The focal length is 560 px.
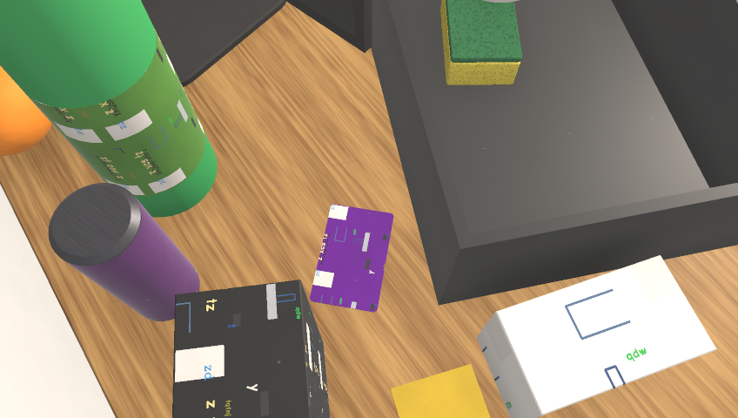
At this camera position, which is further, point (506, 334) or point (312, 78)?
point (312, 78)

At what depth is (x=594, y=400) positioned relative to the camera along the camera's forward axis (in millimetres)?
409

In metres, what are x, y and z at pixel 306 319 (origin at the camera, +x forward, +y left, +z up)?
(0.300, 0.033, -0.059)

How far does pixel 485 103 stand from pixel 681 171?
0.587 feet

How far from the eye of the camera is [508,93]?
0.523m

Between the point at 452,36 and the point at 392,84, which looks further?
the point at 452,36

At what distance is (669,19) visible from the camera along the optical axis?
0.491 meters

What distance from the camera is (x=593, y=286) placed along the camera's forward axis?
36.8cm

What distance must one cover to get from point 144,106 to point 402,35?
0.183 m

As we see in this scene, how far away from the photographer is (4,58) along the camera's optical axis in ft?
0.980

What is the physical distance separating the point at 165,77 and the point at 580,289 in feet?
1.003

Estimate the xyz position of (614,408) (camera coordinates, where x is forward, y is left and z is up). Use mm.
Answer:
(407, -178, -144)

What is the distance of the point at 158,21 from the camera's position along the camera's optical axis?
21.82 inches

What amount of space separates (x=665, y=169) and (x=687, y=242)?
9.1 centimetres

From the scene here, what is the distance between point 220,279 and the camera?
45.0cm

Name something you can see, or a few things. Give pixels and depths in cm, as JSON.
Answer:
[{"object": "box", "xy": [591, 338], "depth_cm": 35.4}, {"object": "card", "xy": [352, 258], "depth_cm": 45.6}, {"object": "can", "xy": [122, 249], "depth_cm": 32.1}]

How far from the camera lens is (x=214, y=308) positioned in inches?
11.15
